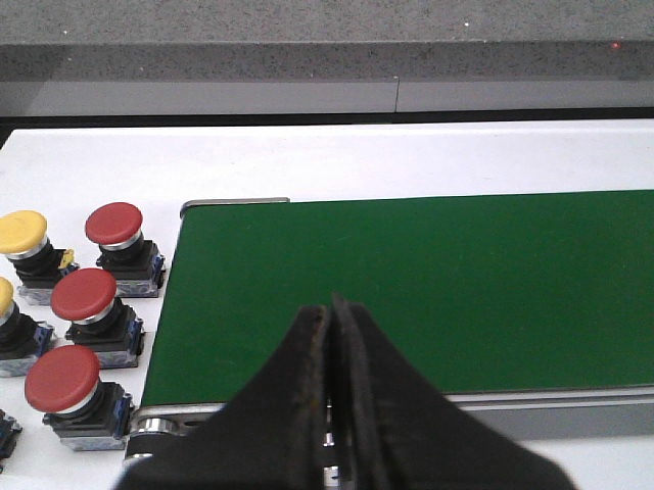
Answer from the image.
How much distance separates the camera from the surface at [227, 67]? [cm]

49.6 cm

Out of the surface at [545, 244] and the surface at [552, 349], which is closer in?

the surface at [552, 349]

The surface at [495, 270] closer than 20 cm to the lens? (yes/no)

no

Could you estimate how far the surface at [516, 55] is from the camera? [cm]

48.6 cm

